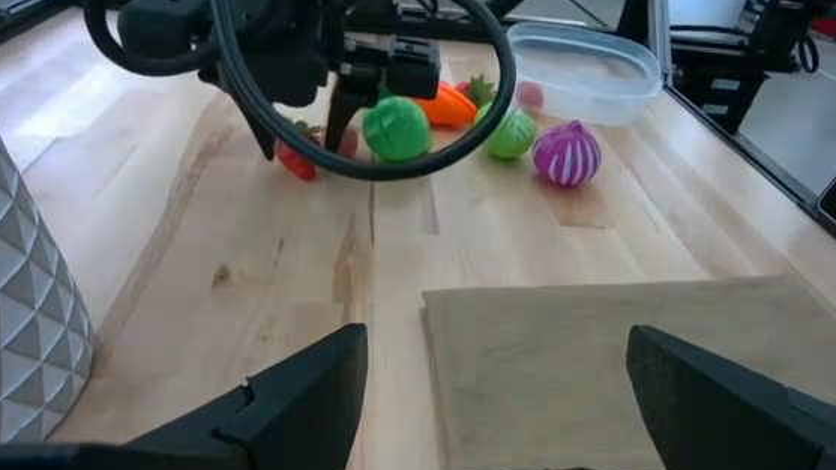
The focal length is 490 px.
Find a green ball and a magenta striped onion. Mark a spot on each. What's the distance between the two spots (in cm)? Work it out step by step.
Green ball: at (396, 129), depth ≈ 35.8 cm
Magenta striped onion: at (566, 155), depth ≈ 36.4 cm
Gap across the image ≈ 12.7 cm
Depth gap = 36.4 − 35.8 = 0.6 cm
Distance = √(gap across the image² + depth gap²) = √(12.7² + 0.6²) = 12.7 cm
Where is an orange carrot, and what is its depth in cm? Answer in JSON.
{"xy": [449, 110], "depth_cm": 42.5}
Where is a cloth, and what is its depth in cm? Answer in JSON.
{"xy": [547, 437], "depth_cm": 21.3}
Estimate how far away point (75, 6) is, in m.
0.542
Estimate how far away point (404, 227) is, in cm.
31.9
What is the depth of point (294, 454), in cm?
6.8
